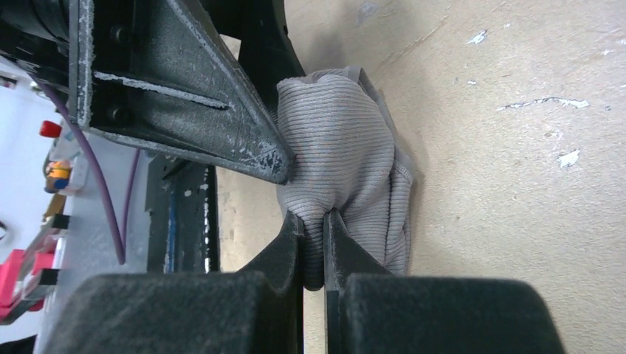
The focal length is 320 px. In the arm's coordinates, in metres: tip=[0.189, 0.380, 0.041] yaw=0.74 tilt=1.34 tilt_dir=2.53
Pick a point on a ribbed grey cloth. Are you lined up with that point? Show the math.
Ribbed grey cloth: at (353, 173)
Spot straight below the gripper: (315, 215)
Gap right in the picture: about 0.026 m
Gap up in the picture: about 0.013 m
Picture right, in the arm's axes = (cos(yaw), sin(yaw)) = (cos(0.74), sin(0.74)) = (0.738, 0.674)
Picture up, in the arm's axes = (-sin(yaw), cos(yaw)) = (-0.674, 0.738)
Move = gap right * picture right + gap up * picture up = 0.026 * (0.738, 0.674) + 0.013 * (-0.674, 0.738) = (0.010, 0.027) m
Goal = tip + move = (0.189, 0.380) + (0.010, 0.027) = (0.199, 0.407) m
Distance to move = sqrt(0.010^2 + 0.027^2) = 0.029 m
Lined up (within 0.02 m)? 0.029 >= 0.02, so no
